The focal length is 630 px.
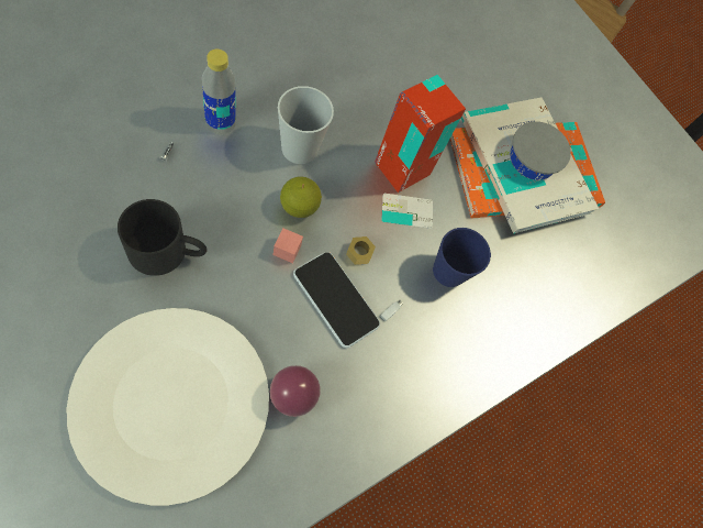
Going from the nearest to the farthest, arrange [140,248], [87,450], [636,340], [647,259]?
1. [87,450]
2. [140,248]
3. [647,259]
4. [636,340]

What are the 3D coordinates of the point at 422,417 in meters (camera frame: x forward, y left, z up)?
(0.913, -0.103, -0.224)

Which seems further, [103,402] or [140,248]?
[140,248]

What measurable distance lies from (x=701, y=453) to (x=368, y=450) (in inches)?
57.10

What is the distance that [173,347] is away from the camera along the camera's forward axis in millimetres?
889

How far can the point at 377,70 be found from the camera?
1.148 m

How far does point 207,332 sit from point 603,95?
0.878 metres

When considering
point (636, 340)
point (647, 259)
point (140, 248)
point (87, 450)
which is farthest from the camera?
point (636, 340)

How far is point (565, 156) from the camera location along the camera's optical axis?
3.446 ft

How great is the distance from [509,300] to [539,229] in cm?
15.1

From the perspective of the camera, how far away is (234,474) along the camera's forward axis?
82.8cm

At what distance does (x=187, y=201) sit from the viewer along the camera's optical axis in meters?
0.985

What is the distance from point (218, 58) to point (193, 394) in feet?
1.575

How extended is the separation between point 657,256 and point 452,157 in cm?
39.7

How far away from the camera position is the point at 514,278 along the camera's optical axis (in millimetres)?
1027

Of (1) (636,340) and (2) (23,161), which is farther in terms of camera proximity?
(1) (636,340)

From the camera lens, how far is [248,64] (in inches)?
43.57

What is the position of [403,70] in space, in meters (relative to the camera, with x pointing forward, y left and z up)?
(1.158, -0.097, 0.357)

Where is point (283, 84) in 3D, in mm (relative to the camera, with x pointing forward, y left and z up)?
(1102, 119, 317)

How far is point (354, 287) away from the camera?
0.966 metres

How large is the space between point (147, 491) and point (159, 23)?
78.4 centimetres

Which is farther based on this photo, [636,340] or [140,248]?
[636,340]

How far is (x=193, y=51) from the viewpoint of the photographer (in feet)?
3.603
